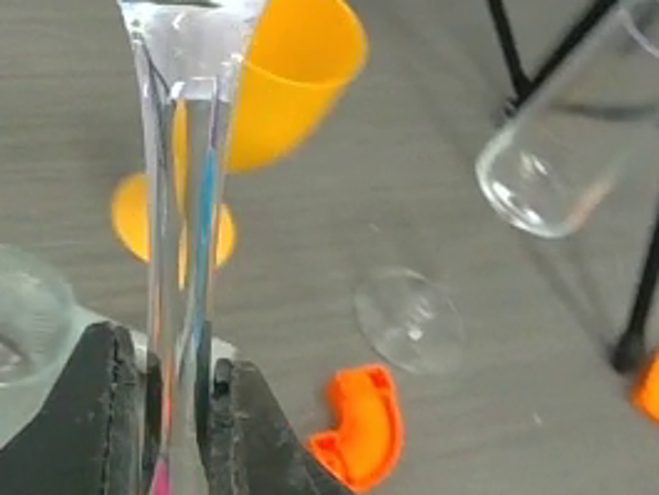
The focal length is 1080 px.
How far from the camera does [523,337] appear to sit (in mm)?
696

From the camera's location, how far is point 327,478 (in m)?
0.099

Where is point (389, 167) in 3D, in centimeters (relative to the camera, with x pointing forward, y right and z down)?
(73.5, 3.8, -5.4)

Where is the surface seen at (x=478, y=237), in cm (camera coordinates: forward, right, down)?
(73.3, 9.7, -0.7)

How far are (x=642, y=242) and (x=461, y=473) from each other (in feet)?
0.917

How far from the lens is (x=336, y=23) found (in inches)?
21.21

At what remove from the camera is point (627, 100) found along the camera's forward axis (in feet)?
1.633

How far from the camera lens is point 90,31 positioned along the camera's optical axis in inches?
27.27

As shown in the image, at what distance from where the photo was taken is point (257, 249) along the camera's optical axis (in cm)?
64.4

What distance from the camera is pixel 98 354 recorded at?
5.26 inches

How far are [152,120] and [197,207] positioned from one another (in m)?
0.011

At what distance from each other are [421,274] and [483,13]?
304 mm

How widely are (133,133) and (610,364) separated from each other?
1.114ft

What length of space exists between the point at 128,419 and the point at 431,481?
50.4cm

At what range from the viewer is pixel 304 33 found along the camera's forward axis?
55.2 centimetres

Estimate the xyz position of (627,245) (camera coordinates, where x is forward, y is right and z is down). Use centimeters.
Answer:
(79.5, 21.0, -0.2)

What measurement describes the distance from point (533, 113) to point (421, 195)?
0.676 ft

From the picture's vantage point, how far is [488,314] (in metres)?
0.695
